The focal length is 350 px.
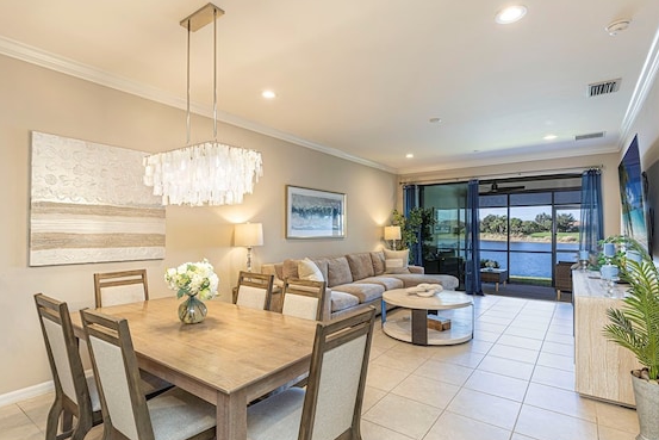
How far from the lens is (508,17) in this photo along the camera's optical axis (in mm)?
2385

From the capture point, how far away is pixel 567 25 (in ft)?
8.13

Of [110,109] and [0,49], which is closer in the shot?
[0,49]

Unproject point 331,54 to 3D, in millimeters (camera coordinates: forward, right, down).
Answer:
(2865, 20, -1350)

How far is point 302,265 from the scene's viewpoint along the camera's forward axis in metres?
4.61

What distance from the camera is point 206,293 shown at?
230 cm

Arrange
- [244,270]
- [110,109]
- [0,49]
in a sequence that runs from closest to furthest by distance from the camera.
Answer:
[0,49] → [110,109] → [244,270]

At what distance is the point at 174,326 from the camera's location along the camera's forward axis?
221cm

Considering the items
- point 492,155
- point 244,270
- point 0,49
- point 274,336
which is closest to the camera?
point 274,336

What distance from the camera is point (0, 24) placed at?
2.51 m

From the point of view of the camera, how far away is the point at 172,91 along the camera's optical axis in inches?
144

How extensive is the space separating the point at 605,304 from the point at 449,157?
4497mm

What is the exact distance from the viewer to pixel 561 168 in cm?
636

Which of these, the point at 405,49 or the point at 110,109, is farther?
the point at 110,109

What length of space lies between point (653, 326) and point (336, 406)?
82.1 inches

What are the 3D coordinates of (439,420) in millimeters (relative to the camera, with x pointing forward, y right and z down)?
(2448, 794, 1452)

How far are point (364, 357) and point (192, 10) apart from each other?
242 centimetres

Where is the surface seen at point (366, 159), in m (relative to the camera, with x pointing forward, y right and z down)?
(6.95, 0.74, -1.21)

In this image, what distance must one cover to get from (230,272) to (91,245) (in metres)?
1.59

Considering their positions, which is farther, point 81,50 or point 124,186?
point 124,186

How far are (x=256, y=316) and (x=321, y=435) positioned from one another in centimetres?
111

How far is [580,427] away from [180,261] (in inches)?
151

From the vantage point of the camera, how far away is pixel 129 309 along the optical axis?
2.60 metres
